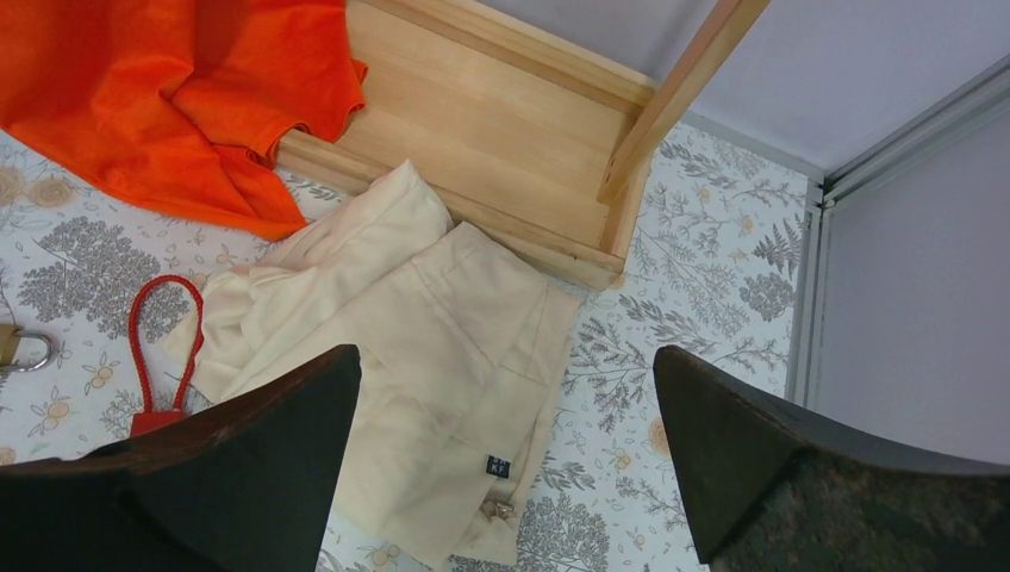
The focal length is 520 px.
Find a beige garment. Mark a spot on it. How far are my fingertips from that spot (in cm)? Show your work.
Where the fingertips would meet: at (507, 355), depth: about 14.9 cm
Beige garment: at (398, 286), depth: about 38.4 cm
Ahead = object depth - fingertip depth = 38.4 - 14.9 = 23.5 cm
Right of the fingertips: about -8.2 cm
Down from the fingertips: about -2.2 cm
Straight-line distance = sqrt(ahead^2 + right^2 + down^2) = sqrt(23.5^2 + (-8.2)^2 + (-2.2)^2) = 25.0 cm
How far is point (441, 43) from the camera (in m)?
0.56
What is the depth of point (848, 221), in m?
0.60
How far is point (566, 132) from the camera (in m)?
0.55
